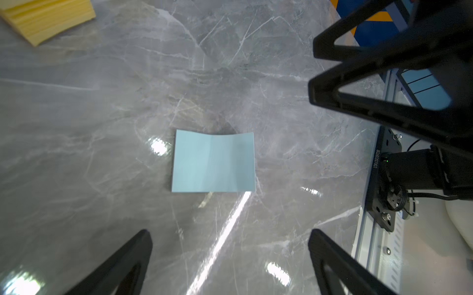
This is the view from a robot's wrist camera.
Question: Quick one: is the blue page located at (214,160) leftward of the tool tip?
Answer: Yes

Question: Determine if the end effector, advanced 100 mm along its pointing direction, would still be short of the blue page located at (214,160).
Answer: No

